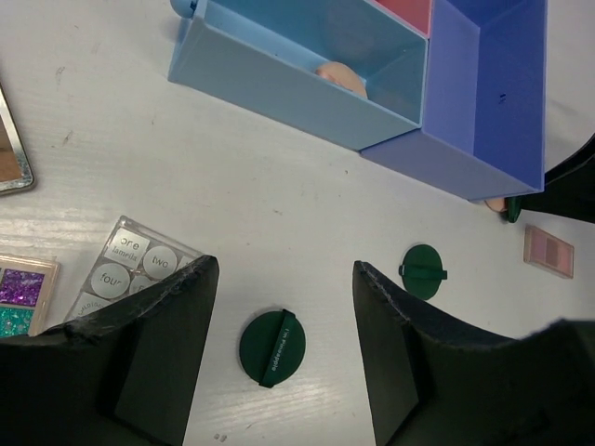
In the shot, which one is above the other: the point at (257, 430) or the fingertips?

The fingertips

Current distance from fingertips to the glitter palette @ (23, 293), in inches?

6 inches

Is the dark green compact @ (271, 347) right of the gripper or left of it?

Left

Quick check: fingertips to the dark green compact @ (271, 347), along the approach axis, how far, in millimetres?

17 millimetres

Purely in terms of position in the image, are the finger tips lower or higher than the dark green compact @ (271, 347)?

Higher

